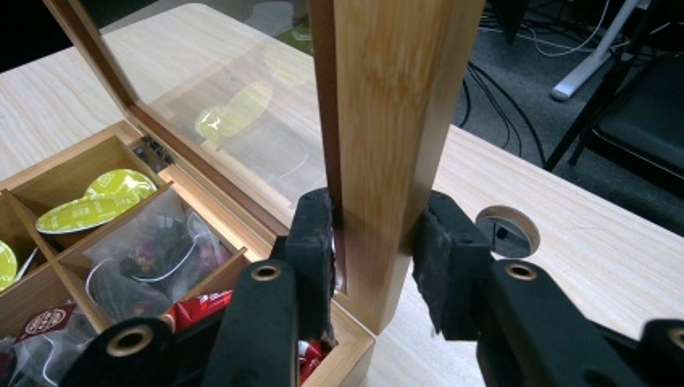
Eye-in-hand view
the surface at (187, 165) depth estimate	0.212 m.
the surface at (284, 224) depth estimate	0.184 m.
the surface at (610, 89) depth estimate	0.703 m.
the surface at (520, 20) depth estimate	1.360 m.
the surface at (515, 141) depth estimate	1.248 m.
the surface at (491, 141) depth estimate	1.250 m.
